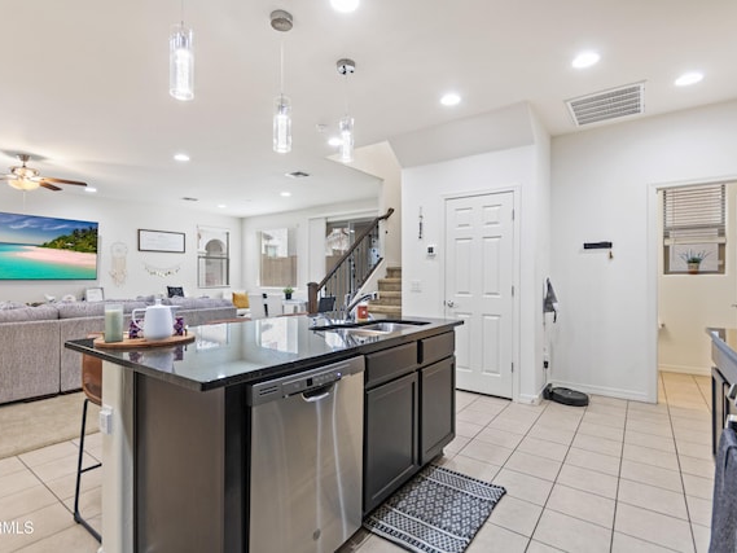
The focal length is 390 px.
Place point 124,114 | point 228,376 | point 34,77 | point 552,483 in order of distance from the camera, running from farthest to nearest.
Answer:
point 124,114 > point 34,77 > point 552,483 > point 228,376

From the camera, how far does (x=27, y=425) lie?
3094 mm

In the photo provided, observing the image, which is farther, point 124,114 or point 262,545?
point 124,114

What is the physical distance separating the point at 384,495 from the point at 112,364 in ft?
4.74

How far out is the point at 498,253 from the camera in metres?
4.07

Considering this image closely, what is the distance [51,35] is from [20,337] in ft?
8.94

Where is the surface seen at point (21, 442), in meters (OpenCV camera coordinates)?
(-2.57, 1.22, 2.79)

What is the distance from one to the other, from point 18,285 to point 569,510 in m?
8.42

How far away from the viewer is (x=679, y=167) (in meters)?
3.81

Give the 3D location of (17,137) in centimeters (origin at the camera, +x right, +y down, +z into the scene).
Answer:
(-391, -155, 420)

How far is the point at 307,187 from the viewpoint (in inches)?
265

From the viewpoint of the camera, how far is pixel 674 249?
207 inches

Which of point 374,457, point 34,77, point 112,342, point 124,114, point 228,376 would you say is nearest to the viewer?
point 228,376

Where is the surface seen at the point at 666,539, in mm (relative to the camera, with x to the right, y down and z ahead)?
(1413, 1249, 1904)

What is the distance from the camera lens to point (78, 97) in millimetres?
3293

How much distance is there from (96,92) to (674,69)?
4.60 metres

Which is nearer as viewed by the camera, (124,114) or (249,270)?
(124,114)

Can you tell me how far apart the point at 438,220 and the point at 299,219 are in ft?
16.7

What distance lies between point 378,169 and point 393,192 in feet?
1.65

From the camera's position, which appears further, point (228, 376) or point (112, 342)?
point (112, 342)

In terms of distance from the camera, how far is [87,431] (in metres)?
2.99

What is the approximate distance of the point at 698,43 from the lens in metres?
2.69

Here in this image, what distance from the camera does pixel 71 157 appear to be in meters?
4.96
